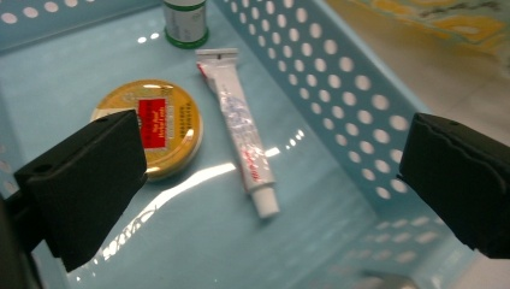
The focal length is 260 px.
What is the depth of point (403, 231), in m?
0.136
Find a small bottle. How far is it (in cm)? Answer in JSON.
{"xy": [187, 31], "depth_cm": 21.5}
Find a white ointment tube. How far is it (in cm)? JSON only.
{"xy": [217, 60], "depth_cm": 21.2}
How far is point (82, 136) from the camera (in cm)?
6.6
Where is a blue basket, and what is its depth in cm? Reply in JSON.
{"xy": [356, 234], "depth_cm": 18.1}
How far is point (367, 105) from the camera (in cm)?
15.4
